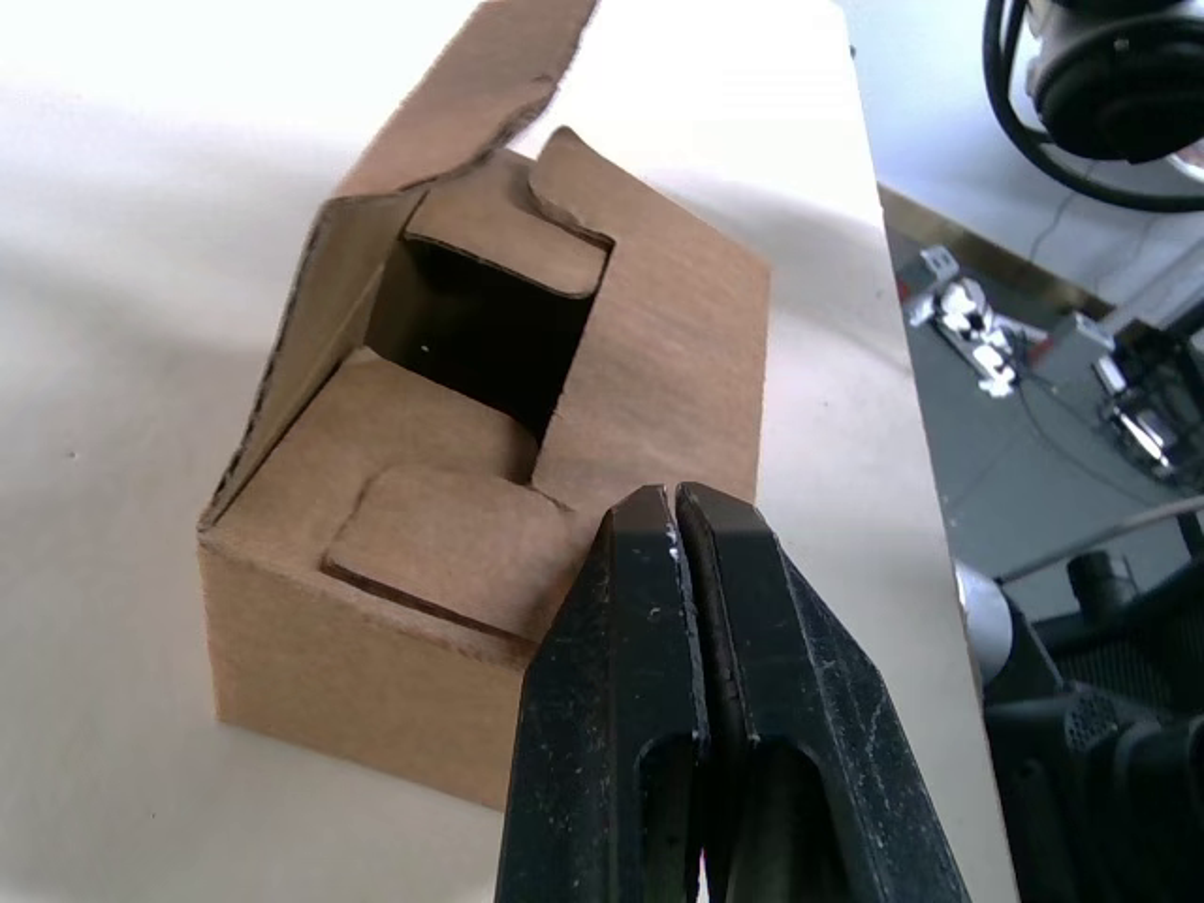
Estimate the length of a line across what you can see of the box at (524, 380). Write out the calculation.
True span ≈ 12.0 cm
Edge pixels: (378, 767), (608, 162)
Span in pixels = √((608 - 378)² + (767 - 162)²) = 647 px
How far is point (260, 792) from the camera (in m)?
0.110
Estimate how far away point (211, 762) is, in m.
0.110
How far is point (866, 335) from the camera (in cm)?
27.7
